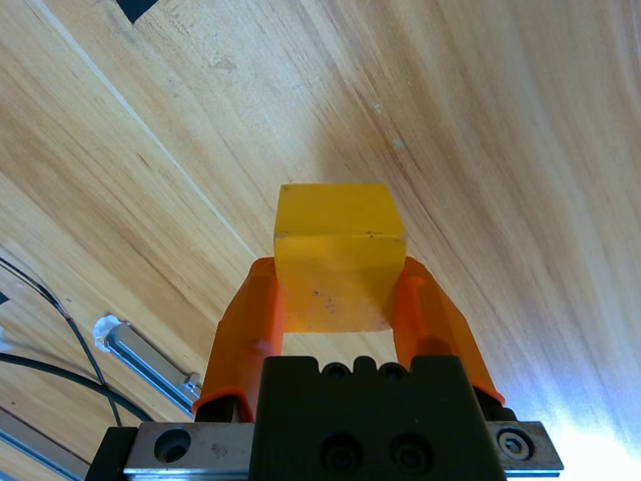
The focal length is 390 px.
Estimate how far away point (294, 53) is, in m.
0.168
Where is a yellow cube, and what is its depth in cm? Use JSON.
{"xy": [339, 234], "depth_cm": 11.9}
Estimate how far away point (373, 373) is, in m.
0.080
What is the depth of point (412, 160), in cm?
18.8
